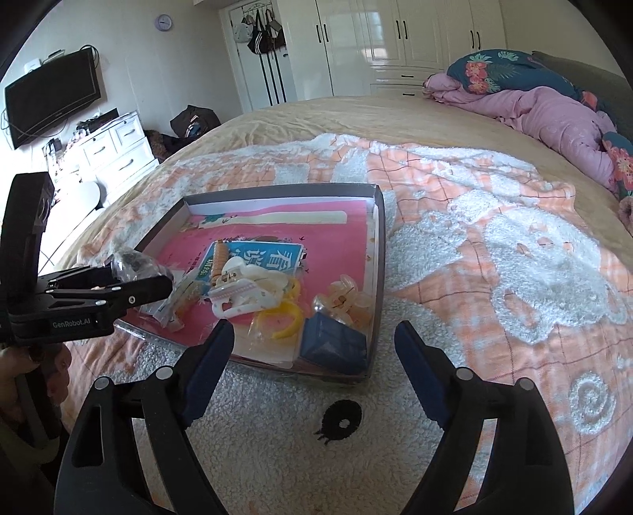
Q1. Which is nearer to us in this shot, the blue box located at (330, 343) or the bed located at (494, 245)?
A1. the blue box

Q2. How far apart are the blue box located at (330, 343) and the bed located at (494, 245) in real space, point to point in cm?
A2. 23.0 centimeters

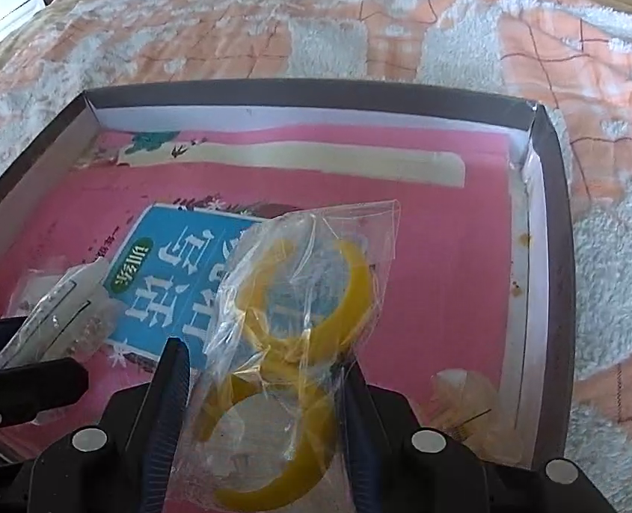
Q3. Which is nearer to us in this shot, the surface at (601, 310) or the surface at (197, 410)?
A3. the surface at (197, 410)

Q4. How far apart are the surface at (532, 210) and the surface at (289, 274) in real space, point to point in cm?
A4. 14.3 centimeters

